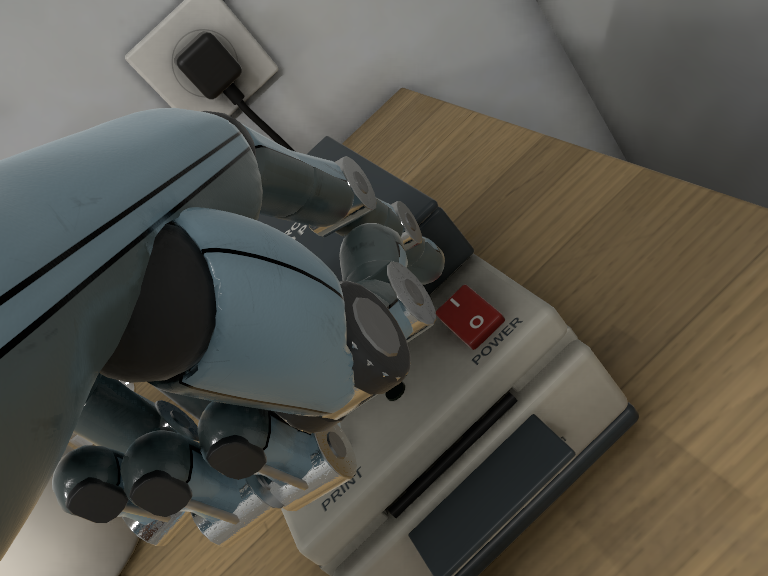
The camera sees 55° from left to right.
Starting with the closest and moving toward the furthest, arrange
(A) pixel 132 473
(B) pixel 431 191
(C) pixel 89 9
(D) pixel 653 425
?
(A) pixel 132 473, (D) pixel 653 425, (B) pixel 431 191, (C) pixel 89 9

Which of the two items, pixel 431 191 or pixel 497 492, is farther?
pixel 431 191

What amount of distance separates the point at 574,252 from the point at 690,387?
0.106 m

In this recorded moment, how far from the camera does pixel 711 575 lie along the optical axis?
22.8cm

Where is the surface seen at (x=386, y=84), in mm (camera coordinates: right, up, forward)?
(2, 176, 635)

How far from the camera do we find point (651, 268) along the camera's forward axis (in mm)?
326

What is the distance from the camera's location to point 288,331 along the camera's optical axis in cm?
11.7

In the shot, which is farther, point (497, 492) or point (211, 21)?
point (211, 21)

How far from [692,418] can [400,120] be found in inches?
15.21

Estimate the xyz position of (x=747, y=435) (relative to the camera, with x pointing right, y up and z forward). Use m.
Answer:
(0.124, -0.050, 0.250)

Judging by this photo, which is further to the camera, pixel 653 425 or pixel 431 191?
pixel 431 191

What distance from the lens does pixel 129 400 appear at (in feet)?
0.576

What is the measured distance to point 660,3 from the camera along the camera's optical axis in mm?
520

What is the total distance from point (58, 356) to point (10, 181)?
1.06 inches

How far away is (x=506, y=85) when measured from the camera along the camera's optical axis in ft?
2.230

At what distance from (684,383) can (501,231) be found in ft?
0.516

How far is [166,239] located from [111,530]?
358 millimetres

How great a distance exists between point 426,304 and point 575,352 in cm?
9.3

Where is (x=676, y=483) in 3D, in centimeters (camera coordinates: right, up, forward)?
(10.1, -6.8, 25.4)

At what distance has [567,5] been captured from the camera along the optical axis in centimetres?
62.3

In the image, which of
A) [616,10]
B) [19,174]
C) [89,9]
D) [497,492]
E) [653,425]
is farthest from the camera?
[616,10]

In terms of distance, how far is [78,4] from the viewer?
525 mm

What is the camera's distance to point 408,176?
521 millimetres
